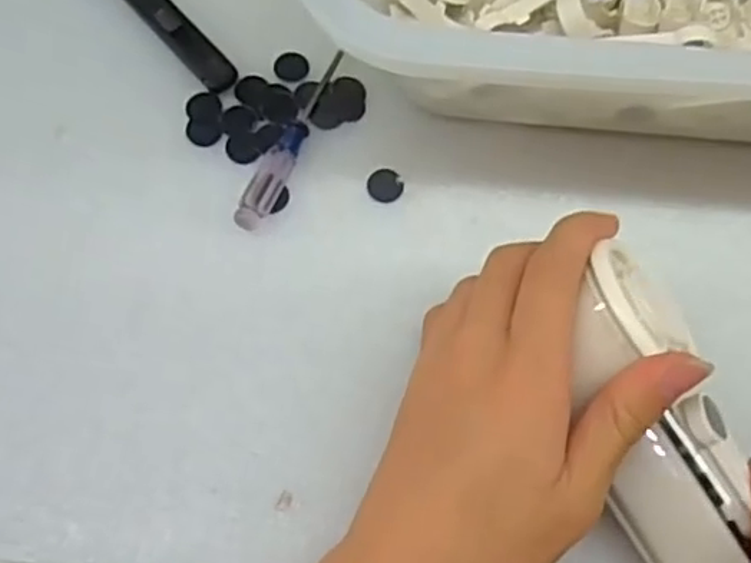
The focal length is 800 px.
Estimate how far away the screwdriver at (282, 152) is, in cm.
33.2
